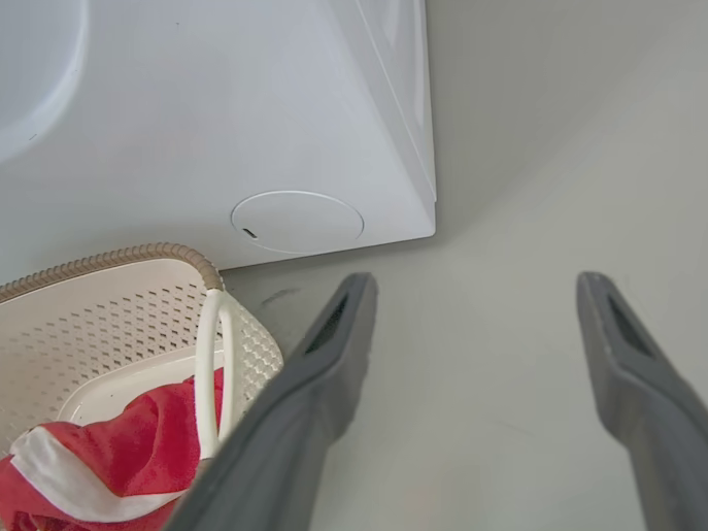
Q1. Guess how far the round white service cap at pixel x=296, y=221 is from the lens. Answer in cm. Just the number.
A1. 47.8

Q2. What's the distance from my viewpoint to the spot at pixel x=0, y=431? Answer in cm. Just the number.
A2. 54.9

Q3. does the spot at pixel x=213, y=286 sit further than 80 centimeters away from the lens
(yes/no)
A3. No.

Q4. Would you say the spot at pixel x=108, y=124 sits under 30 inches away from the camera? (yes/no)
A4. Yes.

